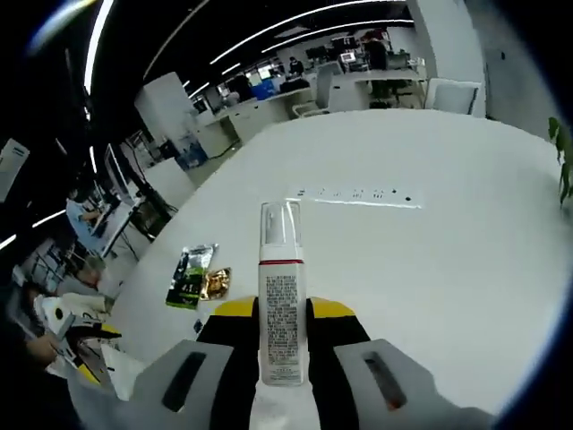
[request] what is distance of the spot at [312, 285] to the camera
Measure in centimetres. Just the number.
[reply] 26.1
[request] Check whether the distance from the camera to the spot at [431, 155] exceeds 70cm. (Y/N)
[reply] N
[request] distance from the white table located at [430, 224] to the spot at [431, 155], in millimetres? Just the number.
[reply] 234
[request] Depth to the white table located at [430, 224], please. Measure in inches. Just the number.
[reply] 9.5
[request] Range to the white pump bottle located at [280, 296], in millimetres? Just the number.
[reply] 98
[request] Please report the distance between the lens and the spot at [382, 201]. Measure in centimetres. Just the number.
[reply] 31.7
